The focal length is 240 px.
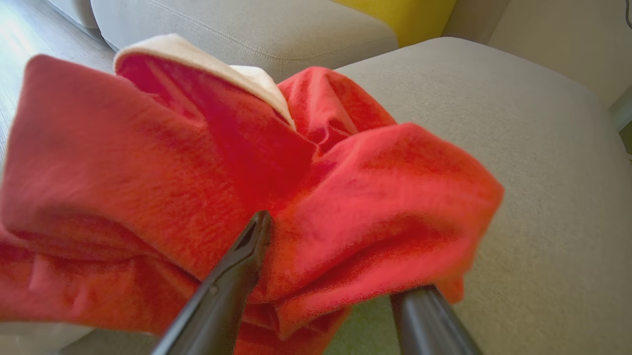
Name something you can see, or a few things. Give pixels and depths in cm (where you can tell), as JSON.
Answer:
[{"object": "clothing", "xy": [163, 162]}, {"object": "grey seat", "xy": [533, 148], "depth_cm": 26.7}]

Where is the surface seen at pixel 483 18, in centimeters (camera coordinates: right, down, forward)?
(63.8, -60.4, 91.0)

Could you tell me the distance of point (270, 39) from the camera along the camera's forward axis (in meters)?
0.46

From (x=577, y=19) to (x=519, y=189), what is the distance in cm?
116.8

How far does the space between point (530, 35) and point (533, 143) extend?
105.4 cm

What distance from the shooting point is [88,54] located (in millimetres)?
961

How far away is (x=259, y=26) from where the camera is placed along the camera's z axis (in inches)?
19.33

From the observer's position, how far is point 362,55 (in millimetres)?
549

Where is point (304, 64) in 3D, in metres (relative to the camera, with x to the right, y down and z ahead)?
(-0.020, -0.211, 0.458)

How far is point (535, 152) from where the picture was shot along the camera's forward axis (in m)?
0.26

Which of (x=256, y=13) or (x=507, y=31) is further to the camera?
(x=507, y=31)

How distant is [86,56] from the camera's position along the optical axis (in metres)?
0.95

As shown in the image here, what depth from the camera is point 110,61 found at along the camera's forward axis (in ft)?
3.10

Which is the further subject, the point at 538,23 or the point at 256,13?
the point at 538,23

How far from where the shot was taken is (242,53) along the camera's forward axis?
0.47 meters

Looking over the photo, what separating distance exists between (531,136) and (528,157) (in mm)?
51

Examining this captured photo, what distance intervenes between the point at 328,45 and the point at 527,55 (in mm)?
996
